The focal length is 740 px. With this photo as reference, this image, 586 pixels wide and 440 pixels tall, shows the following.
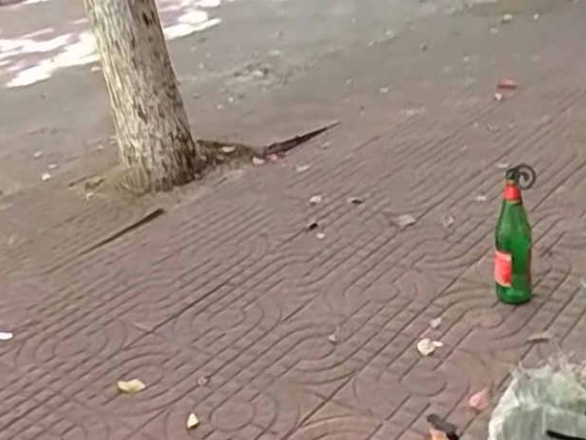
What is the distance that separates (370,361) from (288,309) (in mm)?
302

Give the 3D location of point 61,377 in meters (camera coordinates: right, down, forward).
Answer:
(-0.501, 0.340, 1.581)

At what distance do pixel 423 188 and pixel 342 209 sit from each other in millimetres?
296

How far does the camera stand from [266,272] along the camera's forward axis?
200.4 centimetres

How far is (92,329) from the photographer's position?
1775mm

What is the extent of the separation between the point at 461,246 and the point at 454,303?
323 mm

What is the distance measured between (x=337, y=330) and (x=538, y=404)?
1.705ft

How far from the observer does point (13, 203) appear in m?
2.790

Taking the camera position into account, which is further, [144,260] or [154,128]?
[154,128]

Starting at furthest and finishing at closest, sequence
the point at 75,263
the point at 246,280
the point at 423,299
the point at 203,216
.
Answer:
1. the point at 203,216
2. the point at 75,263
3. the point at 246,280
4. the point at 423,299

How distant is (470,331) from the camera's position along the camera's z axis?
158.8cm

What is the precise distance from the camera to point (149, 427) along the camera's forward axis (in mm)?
1374

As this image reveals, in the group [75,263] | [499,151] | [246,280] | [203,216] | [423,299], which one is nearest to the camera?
[423,299]

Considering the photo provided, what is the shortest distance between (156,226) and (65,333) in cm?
65.9

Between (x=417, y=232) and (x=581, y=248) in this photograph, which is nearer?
(x=581, y=248)

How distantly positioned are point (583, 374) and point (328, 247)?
0.916m

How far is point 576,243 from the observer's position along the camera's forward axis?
192.3cm

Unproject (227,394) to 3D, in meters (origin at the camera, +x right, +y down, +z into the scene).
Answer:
(-0.131, 0.345, 1.456)

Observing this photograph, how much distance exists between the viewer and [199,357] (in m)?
1.586

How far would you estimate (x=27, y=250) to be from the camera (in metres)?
2.316

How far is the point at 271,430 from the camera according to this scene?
132.2 cm

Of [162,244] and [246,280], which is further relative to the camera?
[162,244]

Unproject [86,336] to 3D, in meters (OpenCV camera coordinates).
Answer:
(-0.494, 0.278, 1.748)
